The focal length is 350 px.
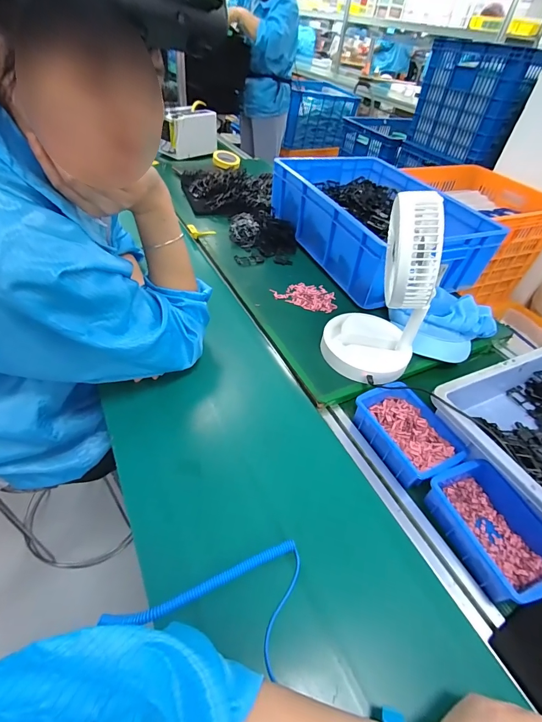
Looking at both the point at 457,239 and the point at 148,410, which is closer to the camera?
the point at 148,410

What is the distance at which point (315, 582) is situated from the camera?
39.2 centimetres

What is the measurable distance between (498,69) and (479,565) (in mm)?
1585

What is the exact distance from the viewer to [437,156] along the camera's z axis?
1.549 metres

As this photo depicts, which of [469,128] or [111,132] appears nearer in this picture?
[111,132]

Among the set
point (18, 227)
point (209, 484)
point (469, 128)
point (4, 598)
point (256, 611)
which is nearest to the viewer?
point (18, 227)

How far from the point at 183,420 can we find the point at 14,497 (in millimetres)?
870

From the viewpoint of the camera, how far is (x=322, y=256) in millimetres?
833

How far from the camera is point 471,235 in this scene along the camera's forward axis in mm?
717

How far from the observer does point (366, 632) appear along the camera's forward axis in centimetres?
36.5

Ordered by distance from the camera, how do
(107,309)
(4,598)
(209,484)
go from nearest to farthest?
(107,309) → (209,484) → (4,598)

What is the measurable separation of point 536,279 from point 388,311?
105.6 cm

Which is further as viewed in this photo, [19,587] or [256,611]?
[19,587]

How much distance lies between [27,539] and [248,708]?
41.61 inches

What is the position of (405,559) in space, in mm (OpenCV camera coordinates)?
(158, 234, 411)

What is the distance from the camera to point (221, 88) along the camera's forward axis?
1.897 metres

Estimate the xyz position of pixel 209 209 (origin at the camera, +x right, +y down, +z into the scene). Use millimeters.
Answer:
(-177, -436, 1003)

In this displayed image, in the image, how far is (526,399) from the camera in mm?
617

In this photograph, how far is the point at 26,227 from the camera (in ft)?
1.101

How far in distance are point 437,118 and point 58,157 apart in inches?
66.15

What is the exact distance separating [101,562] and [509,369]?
1.189m

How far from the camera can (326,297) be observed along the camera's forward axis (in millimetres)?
754

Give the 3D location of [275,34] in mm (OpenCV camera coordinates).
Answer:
(22, -1510, 1619)
